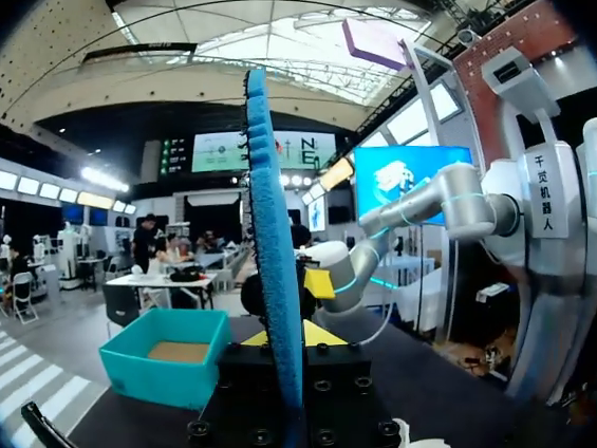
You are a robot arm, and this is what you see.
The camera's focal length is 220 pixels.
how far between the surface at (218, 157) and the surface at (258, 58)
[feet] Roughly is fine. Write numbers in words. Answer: ten feet
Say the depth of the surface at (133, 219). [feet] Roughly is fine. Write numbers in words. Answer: seventeen feet
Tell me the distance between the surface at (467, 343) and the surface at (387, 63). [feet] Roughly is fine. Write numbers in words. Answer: ten feet
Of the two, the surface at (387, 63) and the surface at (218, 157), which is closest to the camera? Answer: the surface at (387, 63)
